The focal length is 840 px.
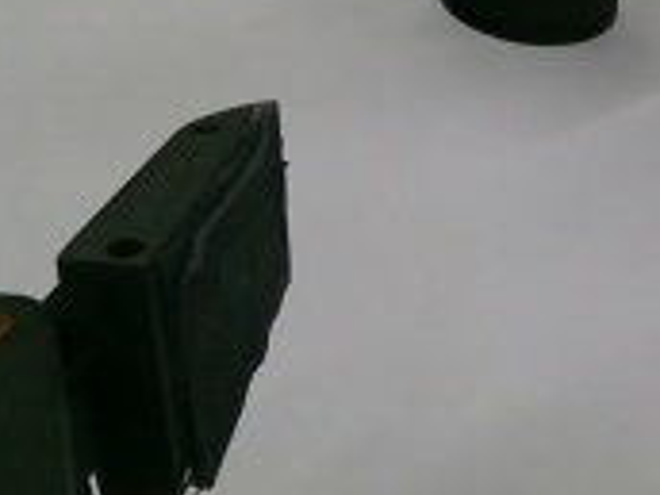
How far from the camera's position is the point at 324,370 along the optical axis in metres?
0.229

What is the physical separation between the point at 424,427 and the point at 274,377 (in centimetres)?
4.1

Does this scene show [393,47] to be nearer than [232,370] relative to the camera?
No

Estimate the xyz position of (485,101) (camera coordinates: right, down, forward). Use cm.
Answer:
(6.0, -5.6, 31.4)

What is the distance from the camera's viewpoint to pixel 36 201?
0.275 metres

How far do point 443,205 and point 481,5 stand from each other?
115mm

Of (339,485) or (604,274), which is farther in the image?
(604,274)

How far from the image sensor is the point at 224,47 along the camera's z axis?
13.26 inches

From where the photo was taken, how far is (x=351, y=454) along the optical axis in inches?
8.31

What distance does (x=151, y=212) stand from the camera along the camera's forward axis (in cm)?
8.2

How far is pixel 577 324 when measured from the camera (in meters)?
0.237

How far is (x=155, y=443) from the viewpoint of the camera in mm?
81

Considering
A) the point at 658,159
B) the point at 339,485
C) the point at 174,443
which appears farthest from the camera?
the point at 658,159

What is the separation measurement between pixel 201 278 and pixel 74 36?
287 mm

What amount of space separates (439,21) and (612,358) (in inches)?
7.25

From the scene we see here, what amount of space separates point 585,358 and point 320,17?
0.645 feet

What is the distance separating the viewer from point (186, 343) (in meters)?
0.079

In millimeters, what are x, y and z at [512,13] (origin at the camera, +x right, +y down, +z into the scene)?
(76, -98, 336)

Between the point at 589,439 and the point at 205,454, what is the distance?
15.1 centimetres

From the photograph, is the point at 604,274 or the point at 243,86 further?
the point at 243,86

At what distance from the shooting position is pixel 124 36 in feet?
1.121

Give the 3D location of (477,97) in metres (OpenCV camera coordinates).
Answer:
(0.057, -0.058, 0.315)

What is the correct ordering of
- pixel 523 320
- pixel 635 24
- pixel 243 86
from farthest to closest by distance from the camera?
pixel 635 24 → pixel 243 86 → pixel 523 320
